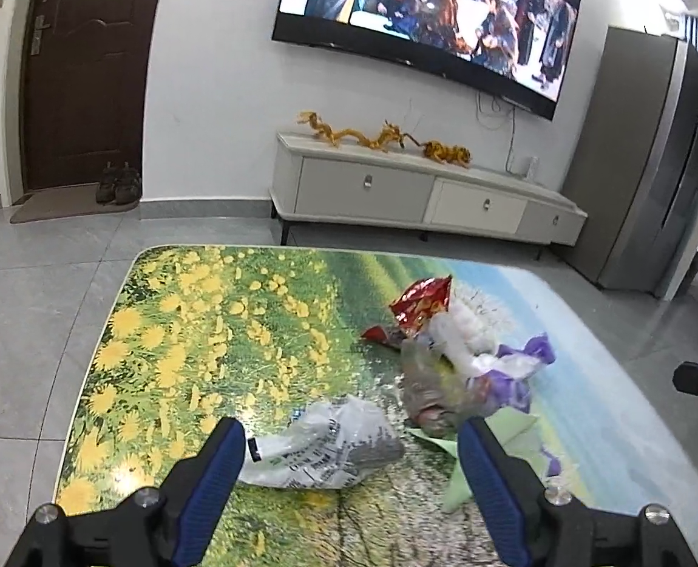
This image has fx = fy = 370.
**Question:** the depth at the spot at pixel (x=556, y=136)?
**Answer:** 194 centimetres

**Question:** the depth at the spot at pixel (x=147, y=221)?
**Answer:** 150 centimetres

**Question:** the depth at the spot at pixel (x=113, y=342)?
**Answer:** 27 centimetres

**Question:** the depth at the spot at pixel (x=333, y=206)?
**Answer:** 147 centimetres

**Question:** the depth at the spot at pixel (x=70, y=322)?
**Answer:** 89 centimetres

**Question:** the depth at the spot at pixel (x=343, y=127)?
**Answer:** 158 centimetres

